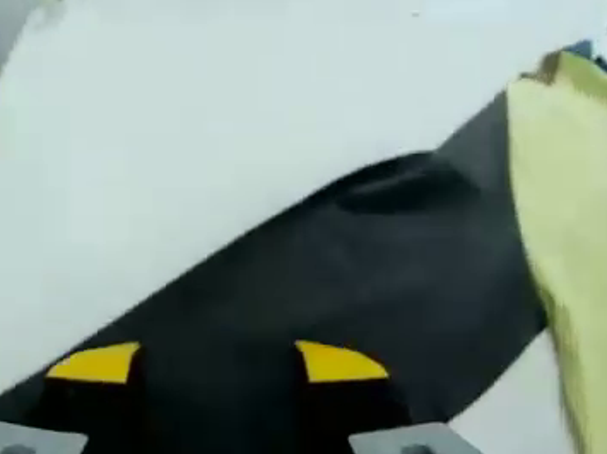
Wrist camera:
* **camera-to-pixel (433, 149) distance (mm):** 231
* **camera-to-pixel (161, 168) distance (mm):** 225
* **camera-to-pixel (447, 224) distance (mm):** 185
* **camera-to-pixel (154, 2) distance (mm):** 426
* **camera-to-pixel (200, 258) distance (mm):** 187
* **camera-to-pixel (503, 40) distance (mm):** 336
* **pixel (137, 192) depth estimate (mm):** 213
